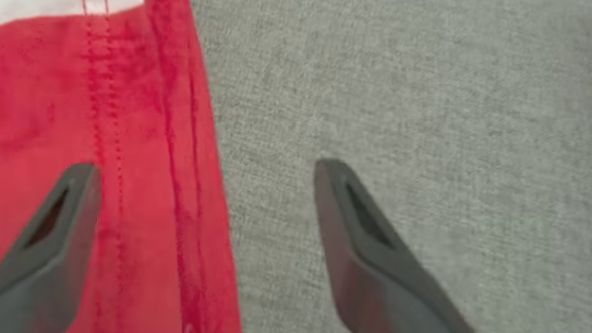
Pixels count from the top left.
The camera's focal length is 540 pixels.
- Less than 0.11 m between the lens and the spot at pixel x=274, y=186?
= No.
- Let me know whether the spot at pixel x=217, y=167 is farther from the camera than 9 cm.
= Yes.
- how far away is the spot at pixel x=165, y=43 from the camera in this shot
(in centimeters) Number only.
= 13.5
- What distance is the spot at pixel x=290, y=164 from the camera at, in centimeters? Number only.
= 14.7
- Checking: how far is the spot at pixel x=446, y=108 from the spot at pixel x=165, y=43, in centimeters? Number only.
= 8.6
